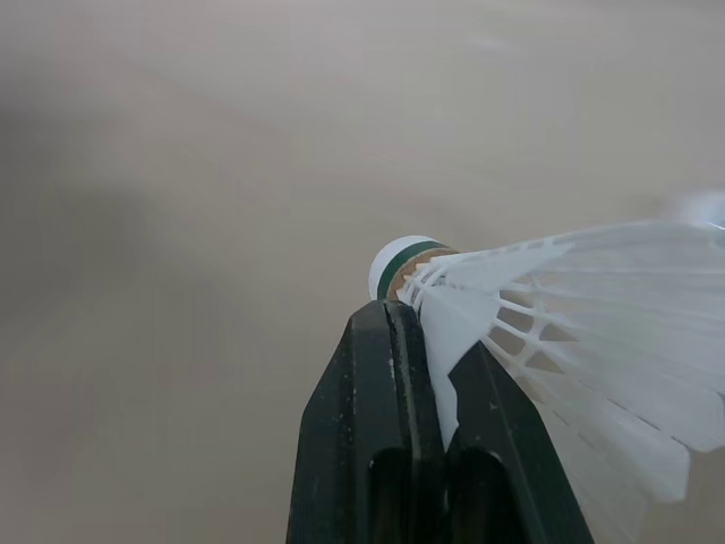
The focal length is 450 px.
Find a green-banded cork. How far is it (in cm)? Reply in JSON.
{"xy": [397, 261], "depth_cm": 11.4}
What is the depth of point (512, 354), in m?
0.109
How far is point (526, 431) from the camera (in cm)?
6.0
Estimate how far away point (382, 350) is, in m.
0.069
